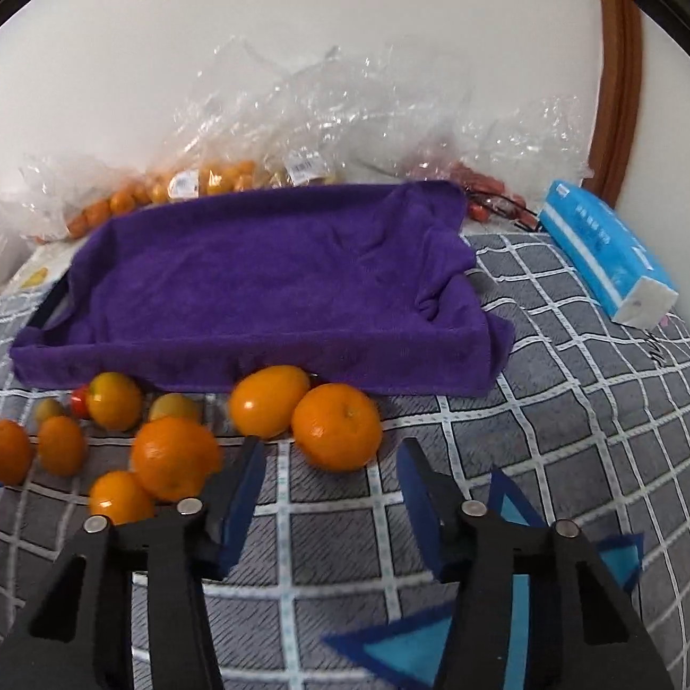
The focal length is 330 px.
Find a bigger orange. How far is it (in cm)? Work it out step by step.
Pixel: (337, 427)
Edge pixels: (305, 396), (368, 459)
Size in the image = sqrt((368 - 305)**2 + (459 - 396)**2) = 89 px
True size ~ 3.9 cm
Distance = focal length * true size / size in the image = 330 * 3.9 / 89 = 14.5 cm
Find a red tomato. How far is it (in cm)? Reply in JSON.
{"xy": [80, 396], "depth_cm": 15.3}
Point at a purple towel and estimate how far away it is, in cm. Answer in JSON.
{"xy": [345, 283], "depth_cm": 22.7}
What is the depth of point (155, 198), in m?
0.373
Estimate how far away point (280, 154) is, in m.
0.331
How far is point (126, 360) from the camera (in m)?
0.156
